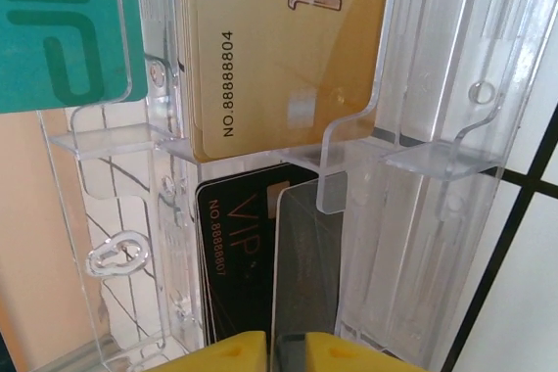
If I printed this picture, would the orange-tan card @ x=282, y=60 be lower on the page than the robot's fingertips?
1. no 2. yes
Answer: 1
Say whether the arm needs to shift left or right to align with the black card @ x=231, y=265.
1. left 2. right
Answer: 1
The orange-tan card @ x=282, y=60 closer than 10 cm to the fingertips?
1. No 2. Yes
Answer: 2
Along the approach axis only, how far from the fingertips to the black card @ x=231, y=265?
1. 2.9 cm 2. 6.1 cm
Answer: 1
